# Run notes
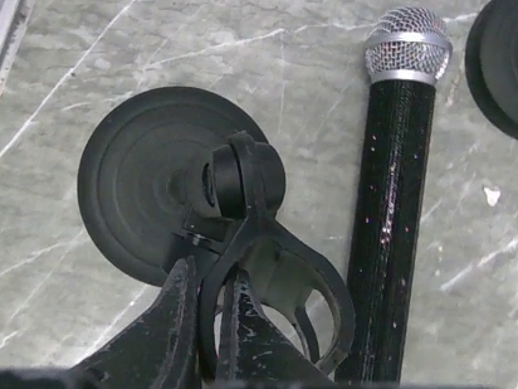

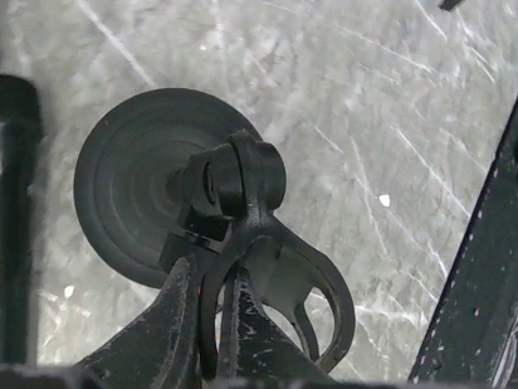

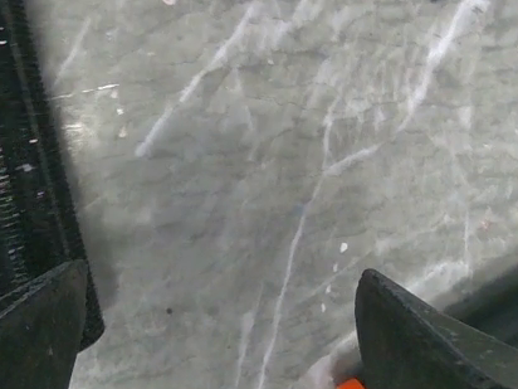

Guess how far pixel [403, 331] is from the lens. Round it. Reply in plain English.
Depth: 0.10 m.
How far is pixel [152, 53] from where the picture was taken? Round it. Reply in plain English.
The depth is 0.23 m.
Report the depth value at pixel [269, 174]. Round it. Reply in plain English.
Around 0.24 m.
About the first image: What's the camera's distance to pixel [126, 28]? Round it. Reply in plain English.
About 0.35 m.
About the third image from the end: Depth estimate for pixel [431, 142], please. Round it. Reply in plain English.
Roughly 0.36 m from the viewpoint.
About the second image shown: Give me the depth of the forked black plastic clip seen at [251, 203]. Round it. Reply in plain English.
Close to 0.15 m.
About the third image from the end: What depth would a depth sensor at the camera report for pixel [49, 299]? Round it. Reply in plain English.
0.34 m from the camera.
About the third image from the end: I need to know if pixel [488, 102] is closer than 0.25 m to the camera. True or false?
false
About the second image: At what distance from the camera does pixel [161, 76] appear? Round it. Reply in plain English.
Looks like 0.40 m.
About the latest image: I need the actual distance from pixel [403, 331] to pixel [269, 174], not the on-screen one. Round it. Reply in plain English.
The distance is about 0.14 m.
